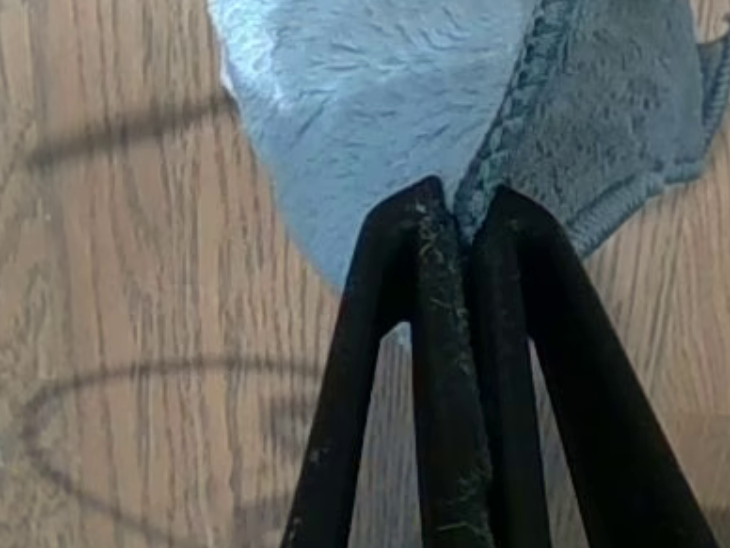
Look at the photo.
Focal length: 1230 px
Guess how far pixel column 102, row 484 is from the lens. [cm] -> 57.4 cm
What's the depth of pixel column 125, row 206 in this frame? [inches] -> 20.2 in
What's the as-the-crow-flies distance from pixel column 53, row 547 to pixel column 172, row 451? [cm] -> 8.4 cm
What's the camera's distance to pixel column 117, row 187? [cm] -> 51.1 cm
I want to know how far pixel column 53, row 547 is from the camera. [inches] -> 23.2 in
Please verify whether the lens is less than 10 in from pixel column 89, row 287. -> no
